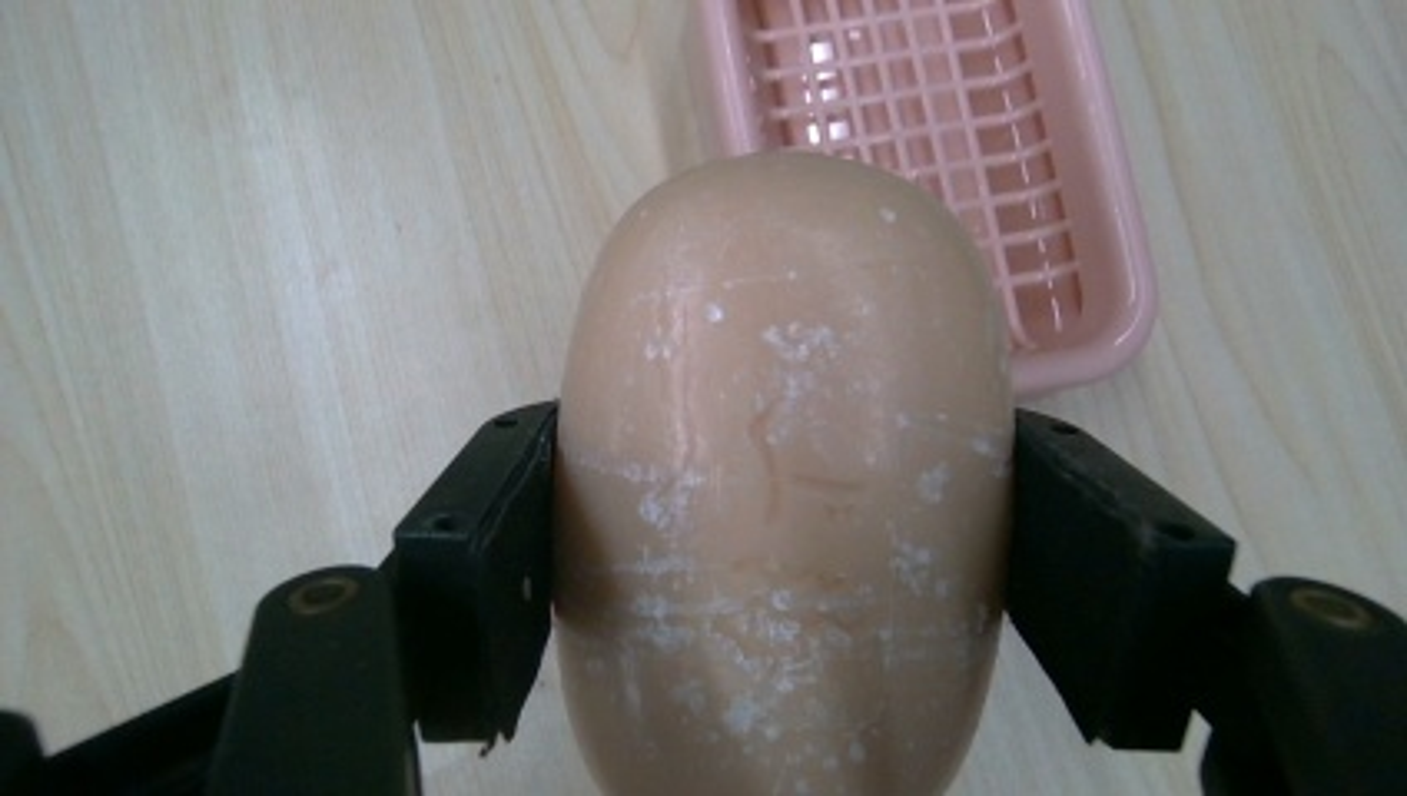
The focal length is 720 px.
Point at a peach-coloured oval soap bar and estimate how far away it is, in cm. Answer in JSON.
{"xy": [784, 432], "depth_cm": 6.8}
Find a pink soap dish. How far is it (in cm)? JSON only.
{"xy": [944, 91], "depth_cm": 17.2}
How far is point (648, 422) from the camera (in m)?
0.07
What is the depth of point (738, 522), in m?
0.07
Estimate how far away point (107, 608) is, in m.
0.17
